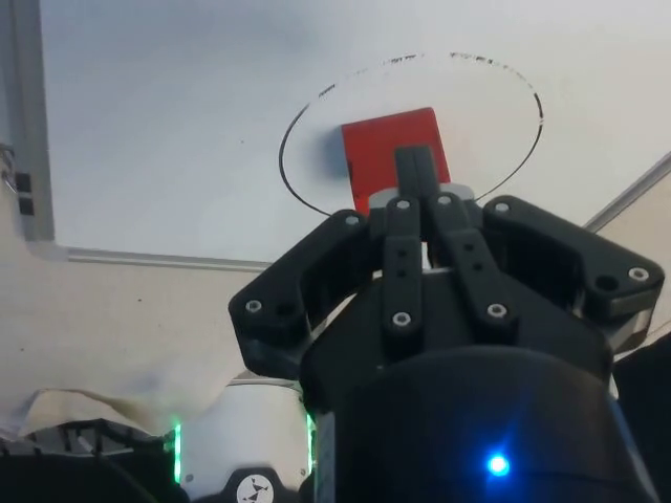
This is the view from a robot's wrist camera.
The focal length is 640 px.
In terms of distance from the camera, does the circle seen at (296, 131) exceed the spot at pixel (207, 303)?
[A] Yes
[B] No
[B] No

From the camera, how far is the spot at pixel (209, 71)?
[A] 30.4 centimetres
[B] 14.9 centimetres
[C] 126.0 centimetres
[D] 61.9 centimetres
[A] 30.4 centimetres

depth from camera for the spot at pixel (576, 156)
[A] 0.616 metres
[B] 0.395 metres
[B] 0.395 metres

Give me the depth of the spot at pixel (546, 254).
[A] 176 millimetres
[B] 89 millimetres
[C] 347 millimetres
[A] 176 millimetres

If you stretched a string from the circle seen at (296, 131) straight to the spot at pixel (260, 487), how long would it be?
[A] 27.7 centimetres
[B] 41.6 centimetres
[B] 41.6 centimetres

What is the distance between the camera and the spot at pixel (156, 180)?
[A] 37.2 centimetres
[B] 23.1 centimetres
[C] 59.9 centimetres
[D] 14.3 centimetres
[A] 37.2 centimetres

